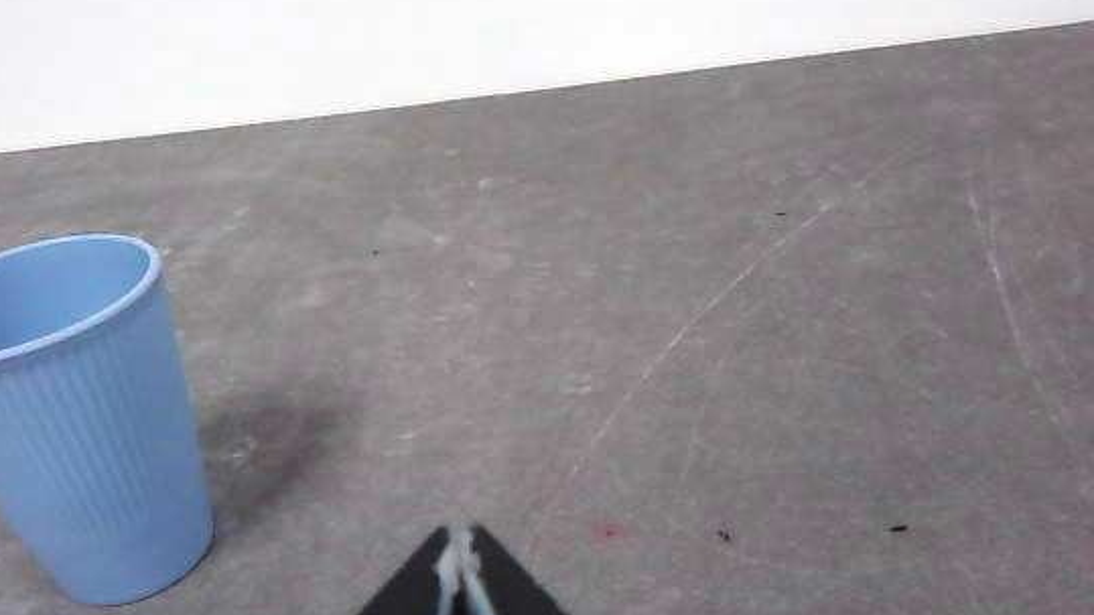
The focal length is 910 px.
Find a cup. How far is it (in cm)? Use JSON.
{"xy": [41, 360], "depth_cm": 25.2}
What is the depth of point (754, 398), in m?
0.350
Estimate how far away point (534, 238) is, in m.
0.500
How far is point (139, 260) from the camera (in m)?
0.300
